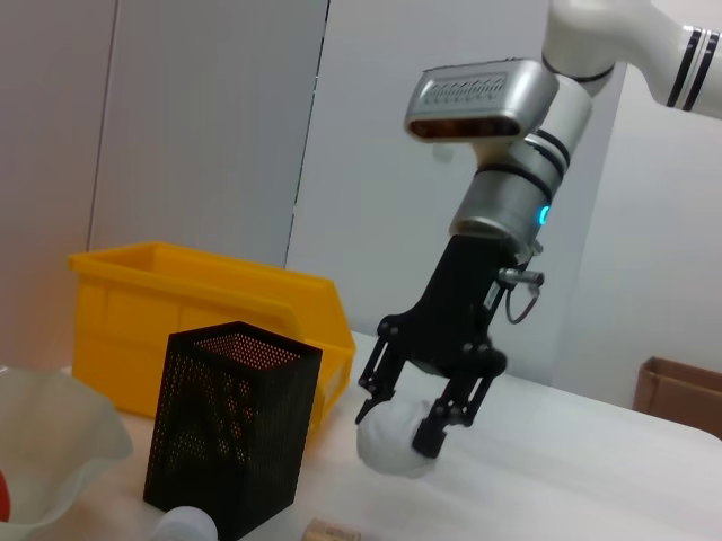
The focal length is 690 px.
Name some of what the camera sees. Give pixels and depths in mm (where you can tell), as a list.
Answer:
- ball (390, 440)
- cardboard box (680, 396): 2615 mm

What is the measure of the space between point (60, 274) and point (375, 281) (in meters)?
0.47

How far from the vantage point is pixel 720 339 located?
8.019 ft

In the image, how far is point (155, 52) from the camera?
65.6 centimetres

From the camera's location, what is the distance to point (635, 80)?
2.33 m

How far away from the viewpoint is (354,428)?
625 mm

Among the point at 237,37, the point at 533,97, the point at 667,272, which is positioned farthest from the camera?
the point at 667,272

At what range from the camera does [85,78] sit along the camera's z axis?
0.58m

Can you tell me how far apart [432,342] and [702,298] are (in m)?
2.26

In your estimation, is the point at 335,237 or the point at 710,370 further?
the point at 710,370

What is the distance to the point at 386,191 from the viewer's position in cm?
96.2

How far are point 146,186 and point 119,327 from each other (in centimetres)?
19.2

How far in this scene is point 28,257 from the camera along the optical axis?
57.1cm

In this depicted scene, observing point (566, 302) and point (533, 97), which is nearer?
point (533, 97)

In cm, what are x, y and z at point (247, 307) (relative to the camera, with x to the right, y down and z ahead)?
(-8.0, 2.6, 51.9)

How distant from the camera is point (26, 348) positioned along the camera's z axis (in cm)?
59.2

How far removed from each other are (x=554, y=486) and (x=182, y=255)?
0.40m

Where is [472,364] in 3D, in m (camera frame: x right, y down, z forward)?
(0.072, 0.055, 0.417)
